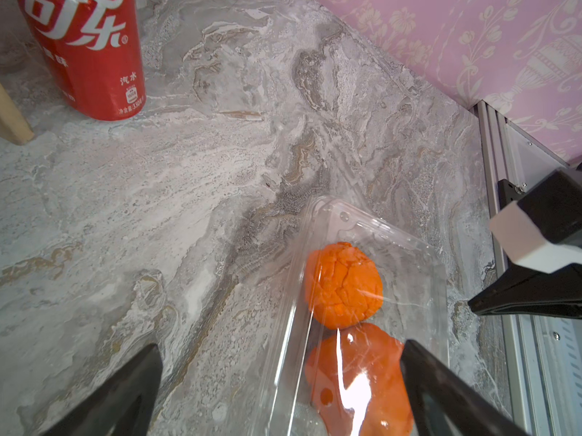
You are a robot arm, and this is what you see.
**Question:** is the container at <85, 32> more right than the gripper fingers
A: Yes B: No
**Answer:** B

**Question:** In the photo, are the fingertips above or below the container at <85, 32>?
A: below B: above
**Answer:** A

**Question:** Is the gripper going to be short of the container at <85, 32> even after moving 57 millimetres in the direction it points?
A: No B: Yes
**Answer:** B

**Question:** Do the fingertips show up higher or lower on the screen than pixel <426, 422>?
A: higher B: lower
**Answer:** A

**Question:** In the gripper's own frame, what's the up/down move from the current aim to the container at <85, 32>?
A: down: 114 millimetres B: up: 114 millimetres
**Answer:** B

